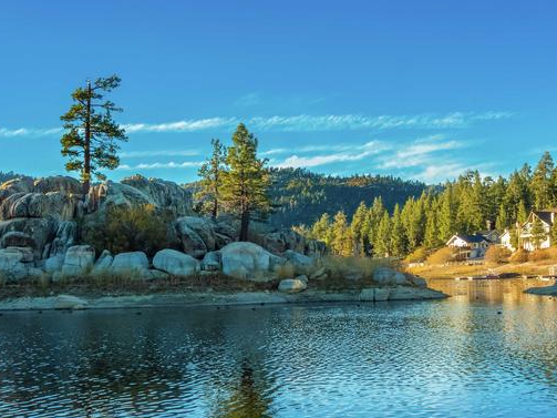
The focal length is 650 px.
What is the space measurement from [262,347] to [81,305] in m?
28.6

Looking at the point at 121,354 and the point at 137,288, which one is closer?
the point at 121,354

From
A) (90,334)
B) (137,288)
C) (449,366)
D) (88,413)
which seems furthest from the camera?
(137,288)

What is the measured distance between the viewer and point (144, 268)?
6097cm

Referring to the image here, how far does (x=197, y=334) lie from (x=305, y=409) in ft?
63.4

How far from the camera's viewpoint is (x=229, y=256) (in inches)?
2533

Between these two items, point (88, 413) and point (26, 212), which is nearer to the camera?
point (88, 413)

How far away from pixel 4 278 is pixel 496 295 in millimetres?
50034

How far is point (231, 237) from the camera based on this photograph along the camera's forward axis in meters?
73.0

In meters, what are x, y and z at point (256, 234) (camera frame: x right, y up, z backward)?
(-2.65, -3.07, -77.31)

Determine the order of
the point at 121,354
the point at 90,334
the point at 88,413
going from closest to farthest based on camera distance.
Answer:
the point at 88,413
the point at 121,354
the point at 90,334

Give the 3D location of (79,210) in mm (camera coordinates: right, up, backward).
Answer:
(-20438, -137, -66705)

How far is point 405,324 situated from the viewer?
42.2 metres

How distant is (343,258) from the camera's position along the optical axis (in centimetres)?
7145

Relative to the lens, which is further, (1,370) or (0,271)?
(0,271)

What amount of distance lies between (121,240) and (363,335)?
111ft

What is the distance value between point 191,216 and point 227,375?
157 feet

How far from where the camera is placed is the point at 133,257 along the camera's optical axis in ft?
202

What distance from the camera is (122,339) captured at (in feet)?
117

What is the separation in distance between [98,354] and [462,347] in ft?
56.7

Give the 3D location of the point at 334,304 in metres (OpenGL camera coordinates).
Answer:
(5.33, -9.01, -60.81)

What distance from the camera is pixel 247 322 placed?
44.2m

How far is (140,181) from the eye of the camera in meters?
75.9
